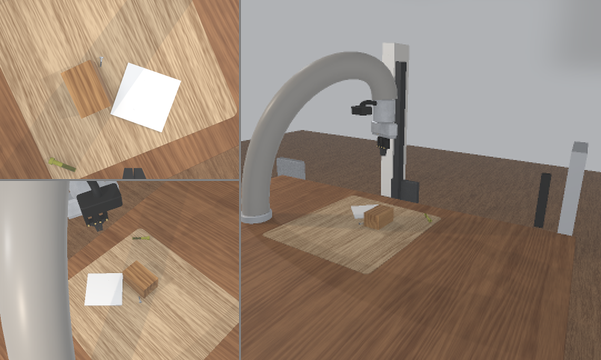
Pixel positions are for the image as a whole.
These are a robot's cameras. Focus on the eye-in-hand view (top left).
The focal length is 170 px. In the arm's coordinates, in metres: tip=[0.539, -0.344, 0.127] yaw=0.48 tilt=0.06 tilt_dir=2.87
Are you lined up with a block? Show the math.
Block: pixel (87, 88)
Going straight down, the gripper lands at: (130, 119)
Offset right in the image ≈ -0.071 m
Offset up in the image ≈ 0.058 m
Image right, in the arm's axes = (cos(yaw), sin(yaw)) = (cos(0.48), sin(0.48)) = (0.887, 0.462)
Image up, in the arm's axes = (-sin(yaw), cos(yaw)) = (-0.462, 0.887)
Move = offset right × image right + offset up × image up = -0.071 × (0.887, 0.462) + 0.058 × (-0.462, 0.887) = (-0.090, 0.019) m
New position = tip + move = (0.539, -0.344) + (-0.090, 0.019) = (0.449, -0.325) m
Length of the move = √((-0.090)² + 0.019²) = 0.092 m
Lined up (within 0.02 m)? 0.092 ≥ 0.02, so no
